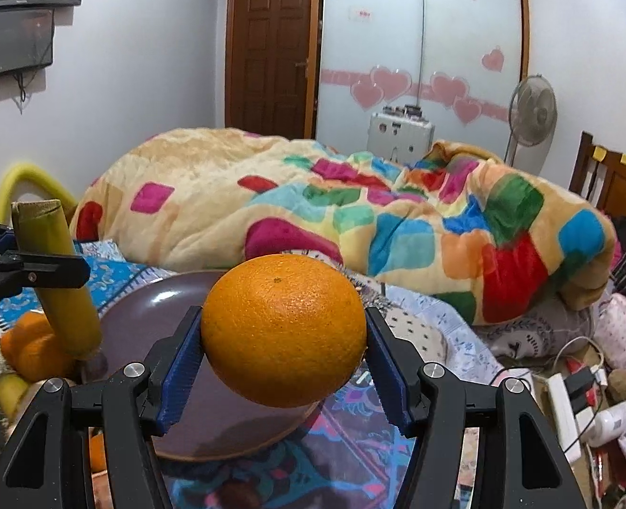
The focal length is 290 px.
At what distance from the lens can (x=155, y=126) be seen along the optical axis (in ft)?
5.440

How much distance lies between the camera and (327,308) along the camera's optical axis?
3.69 inches

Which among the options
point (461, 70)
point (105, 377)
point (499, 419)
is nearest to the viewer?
point (499, 419)

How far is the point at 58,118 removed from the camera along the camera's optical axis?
0.862m

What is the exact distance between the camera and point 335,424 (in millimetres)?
178

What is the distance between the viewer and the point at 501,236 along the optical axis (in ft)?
1.677

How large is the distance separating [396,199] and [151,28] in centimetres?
191.3

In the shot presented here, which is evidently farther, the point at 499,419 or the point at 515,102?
the point at 515,102

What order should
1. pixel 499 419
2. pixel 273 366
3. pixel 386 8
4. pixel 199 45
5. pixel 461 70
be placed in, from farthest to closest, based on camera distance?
pixel 199 45 → pixel 461 70 → pixel 386 8 → pixel 273 366 → pixel 499 419

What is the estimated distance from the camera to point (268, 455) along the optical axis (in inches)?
6.03

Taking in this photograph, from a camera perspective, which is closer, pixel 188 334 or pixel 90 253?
pixel 188 334

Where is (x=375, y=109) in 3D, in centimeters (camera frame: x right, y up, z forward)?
(44.5, 96.3, 178.0)

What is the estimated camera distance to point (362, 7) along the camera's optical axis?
1413 mm

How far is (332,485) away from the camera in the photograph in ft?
0.452

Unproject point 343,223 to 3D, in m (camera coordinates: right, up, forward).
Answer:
(0.054, 0.055, 0.524)

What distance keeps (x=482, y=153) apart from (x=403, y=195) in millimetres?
434

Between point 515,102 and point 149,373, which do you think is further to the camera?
point 515,102

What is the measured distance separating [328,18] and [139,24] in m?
1.241

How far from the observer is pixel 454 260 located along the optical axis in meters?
0.458

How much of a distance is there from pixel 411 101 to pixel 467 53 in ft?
1.897

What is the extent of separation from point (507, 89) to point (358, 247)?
6.521ft

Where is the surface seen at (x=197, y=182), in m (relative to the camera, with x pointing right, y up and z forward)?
(-0.246, 0.153, 0.582)

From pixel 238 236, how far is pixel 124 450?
16.50 inches
